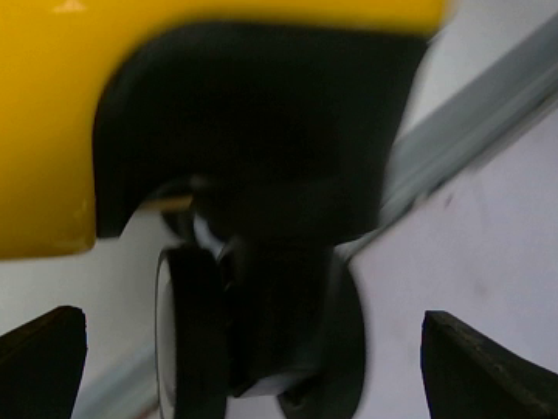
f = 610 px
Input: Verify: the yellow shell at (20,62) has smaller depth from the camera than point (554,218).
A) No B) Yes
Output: B) Yes
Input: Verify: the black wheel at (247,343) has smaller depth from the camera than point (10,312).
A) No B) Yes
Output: B) Yes
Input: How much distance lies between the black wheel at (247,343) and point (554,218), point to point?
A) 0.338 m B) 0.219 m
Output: A) 0.338 m
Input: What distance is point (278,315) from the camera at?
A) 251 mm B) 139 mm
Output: B) 139 mm
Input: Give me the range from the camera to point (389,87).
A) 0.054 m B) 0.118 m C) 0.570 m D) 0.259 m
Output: B) 0.118 m
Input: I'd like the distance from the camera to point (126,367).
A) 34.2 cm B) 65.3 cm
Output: A) 34.2 cm
